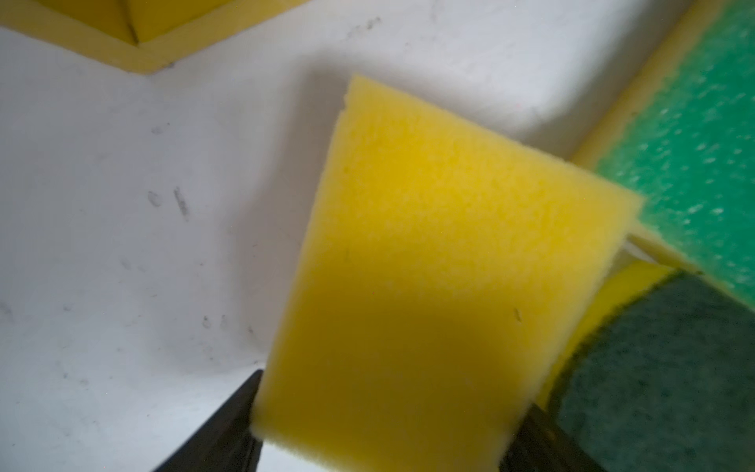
> In the tool frame, what's the up-or-down component of the offset to the scourer at (672, 143) from the tool axis? Give it in meters.
About 0.076 meters up.
> Does the end effector need a leftward or rightward shift to align with the scourer at (672, 143)?
right
> Please tell me the depth of the scourer at (672, 143) as seen from the camera. Give it in meters.
I'd say 0.064 meters.
